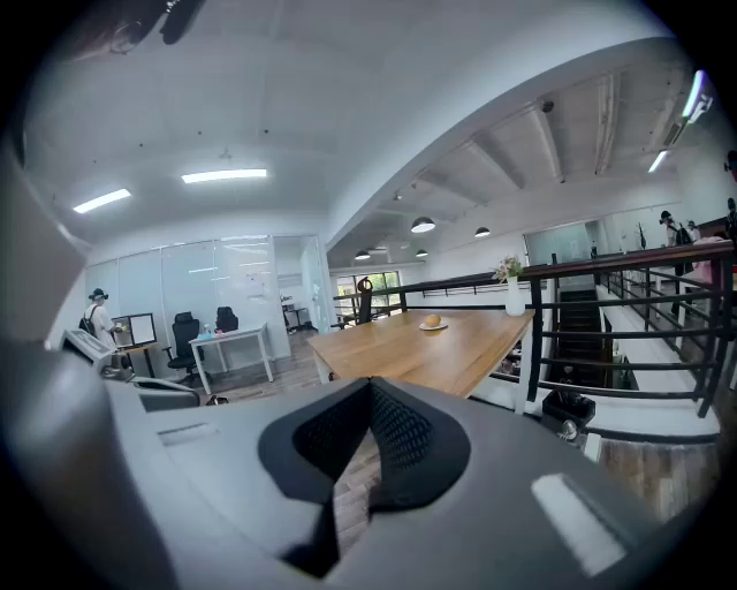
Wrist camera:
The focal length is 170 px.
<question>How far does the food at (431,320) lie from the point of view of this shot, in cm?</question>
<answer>The camera is 90.1 cm from the food at (431,320).</answer>
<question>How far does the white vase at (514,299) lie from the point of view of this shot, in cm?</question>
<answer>The camera is 75.8 cm from the white vase at (514,299).</answer>
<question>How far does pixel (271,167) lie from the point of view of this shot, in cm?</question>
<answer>The camera is 251.1 cm from pixel (271,167).</answer>
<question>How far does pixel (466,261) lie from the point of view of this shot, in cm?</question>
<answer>The camera is 589.6 cm from pixel (466,261).</answer>
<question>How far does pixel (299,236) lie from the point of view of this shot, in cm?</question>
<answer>The camera is 352.8 cm from pixel (299,236).</answer>
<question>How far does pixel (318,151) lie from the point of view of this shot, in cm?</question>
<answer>The camera is 242.0 cm from pixel (318,151).</answer>
